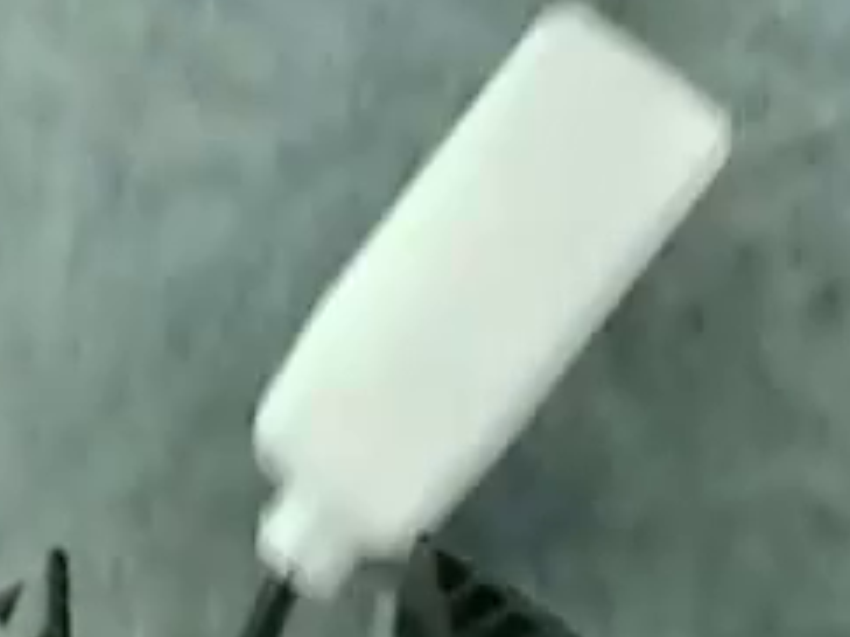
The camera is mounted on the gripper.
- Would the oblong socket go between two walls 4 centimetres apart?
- yes
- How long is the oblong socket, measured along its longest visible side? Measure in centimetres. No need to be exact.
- 6 centimetres
